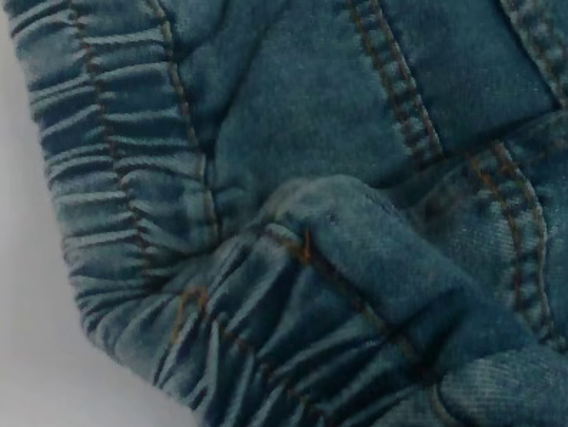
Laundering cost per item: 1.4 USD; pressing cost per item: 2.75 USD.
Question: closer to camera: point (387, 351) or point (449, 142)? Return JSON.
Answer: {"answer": "point (387, 351)"}

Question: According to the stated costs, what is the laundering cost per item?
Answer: The laundering cost is 1.4 USD per item.

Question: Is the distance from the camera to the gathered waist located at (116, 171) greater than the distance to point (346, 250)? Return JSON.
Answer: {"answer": true}

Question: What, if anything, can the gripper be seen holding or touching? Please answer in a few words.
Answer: No gripper is visible.

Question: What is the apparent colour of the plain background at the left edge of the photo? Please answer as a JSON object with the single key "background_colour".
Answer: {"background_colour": "grey"}

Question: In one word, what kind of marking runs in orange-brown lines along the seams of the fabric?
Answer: Stitching

